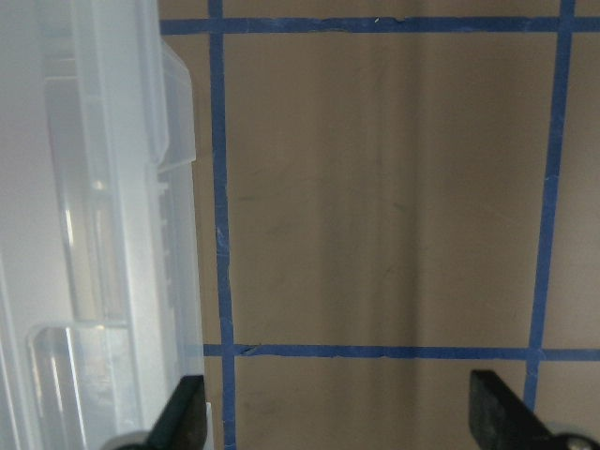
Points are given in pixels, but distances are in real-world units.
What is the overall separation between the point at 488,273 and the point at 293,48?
0.217 metres

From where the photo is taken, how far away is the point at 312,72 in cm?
30.6

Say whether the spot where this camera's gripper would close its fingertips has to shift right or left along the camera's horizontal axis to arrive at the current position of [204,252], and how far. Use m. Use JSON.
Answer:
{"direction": "left", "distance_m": 0.086}

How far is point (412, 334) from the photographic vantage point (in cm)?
33.9

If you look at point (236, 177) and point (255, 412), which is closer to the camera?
point (236, 177)

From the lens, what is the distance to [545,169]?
31.2cm

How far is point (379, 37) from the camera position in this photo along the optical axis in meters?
0.300

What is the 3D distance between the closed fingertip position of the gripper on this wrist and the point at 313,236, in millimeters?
174

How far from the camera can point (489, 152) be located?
0.311 metres

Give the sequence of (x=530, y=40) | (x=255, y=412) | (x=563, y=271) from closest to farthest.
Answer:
(x=530, y=40)
(x=563, y=271)
(x=255, y=412)

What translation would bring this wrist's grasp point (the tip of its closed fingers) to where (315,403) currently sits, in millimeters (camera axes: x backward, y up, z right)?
(-193, -87, -1)

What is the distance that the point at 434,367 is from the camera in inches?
13.51

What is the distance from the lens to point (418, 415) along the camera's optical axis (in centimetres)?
35.2

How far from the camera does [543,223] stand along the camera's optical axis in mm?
320

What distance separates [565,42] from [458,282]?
183 mm

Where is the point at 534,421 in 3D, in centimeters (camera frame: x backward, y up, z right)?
(-11.2, -5.1, 6.0)

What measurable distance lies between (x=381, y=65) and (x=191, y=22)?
0.442ft

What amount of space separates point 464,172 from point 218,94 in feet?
0.606

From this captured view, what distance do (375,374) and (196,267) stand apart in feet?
0.538

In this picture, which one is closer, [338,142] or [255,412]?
[338,142]

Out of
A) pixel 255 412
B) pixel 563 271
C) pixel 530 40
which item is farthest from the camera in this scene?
pixel 255 412

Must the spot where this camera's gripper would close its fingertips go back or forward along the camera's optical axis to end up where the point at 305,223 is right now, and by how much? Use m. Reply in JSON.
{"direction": "forward", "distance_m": 0.166}

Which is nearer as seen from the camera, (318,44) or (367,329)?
(318,44)

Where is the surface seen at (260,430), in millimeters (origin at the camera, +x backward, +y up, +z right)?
(-359, -170, -34)

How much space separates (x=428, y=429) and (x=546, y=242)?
175 mm

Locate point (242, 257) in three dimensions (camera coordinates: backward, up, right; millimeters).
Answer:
(-332, -25, -45)

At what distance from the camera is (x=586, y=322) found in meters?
0.332
